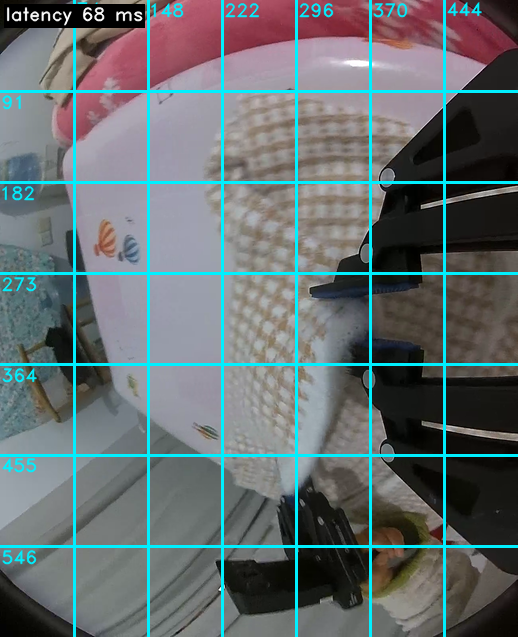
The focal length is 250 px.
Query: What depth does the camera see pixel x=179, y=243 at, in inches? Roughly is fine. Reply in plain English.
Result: Seen from the camera, pixel x=179, y=243 lies at a depth of 9 inches.
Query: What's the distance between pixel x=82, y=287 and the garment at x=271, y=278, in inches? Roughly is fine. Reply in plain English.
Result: The 3D distance between pixel x=82, y=287 and the garment at x=271, y=278 comes to 58 inches.
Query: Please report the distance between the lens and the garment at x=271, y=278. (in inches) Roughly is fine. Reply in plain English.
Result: Measured from the camera, the garment at x=271, y=278 is 6 inches away.
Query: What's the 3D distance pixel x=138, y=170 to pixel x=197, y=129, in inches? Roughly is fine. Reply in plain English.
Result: As the crow flies, pixel x=138, y=170 to pixel x=197, y=129 is 4 inches.
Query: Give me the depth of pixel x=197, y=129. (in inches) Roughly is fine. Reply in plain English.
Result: The estimated depth of pixel x=197, y=129 from the camera is 6 inches.
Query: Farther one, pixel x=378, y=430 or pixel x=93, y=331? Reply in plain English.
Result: Given pixel x=378, y=430 and pixel x=93, y=331, the farther one from the lens is pixel x=93, y=331.
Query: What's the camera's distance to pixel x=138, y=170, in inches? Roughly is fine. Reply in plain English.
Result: Pixel x=138, y=170 sits 9 inches from the camera.
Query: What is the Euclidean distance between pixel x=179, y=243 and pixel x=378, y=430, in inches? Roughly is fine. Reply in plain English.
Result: The segment joining pixel x=179, y=243 and pixel x=378, y=430 has a length of 10 inches.
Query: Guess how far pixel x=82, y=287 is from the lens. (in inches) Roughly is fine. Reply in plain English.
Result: Pixel x=82, y=287 has a depth from the camera of 46 inches.
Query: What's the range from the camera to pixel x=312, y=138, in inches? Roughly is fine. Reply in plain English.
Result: By my estimate, pixel x=312, y=138 is 4 inches from the camera.
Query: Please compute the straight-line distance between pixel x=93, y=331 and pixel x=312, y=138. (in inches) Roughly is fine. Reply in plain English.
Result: Taking depth into account, pixel x=93, y=331 and pixel x=312, y=138 are 68 inches apart.
